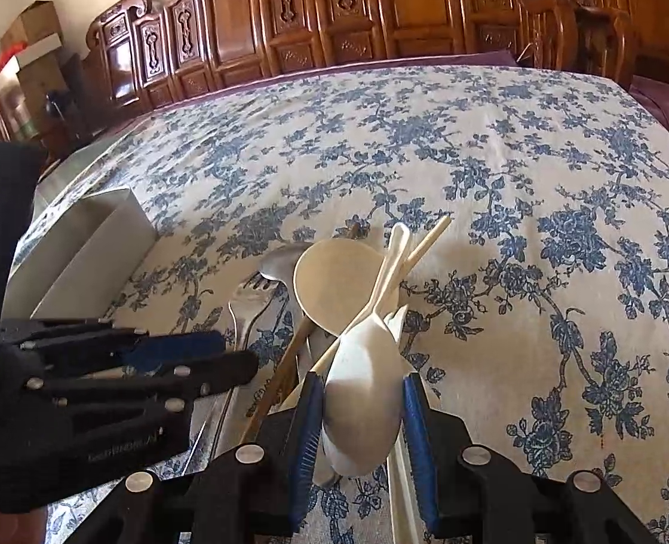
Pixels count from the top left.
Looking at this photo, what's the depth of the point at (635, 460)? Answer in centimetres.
Maybe 10 centimetres.
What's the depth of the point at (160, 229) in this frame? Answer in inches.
13 inches or so.
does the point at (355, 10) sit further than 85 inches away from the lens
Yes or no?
No.
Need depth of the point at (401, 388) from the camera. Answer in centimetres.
12 centimetres from the camera.
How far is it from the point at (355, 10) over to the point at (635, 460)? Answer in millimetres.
I'd say 1349 millimetres.
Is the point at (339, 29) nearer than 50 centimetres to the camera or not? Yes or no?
No.
